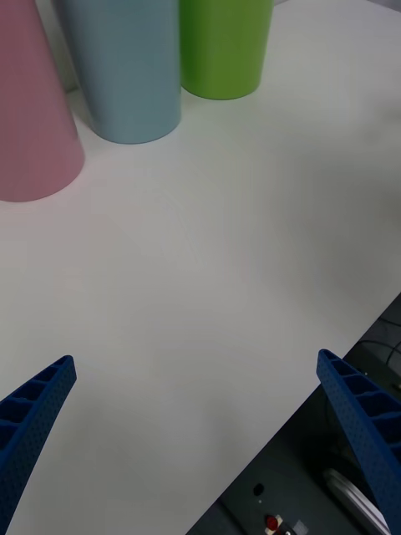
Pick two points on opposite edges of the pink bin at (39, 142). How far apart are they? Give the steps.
Physical size ≈ 18.9 cm
Edges: (42, 25), (42, 196)
Apparent size = 196 - 25 = 171 px
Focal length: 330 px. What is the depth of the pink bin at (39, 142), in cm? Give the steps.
Depth = focal length * physical size / apparent size = 330 * 18.9 / 171 = 36.5 cm
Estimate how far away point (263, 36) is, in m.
0.504
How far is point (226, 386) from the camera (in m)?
0.303
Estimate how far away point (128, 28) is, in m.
0.369
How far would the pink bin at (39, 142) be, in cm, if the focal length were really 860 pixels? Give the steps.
Depth = focal length * physical size / apparent size = 860 * 18.9 / 171 = 95.1 cm
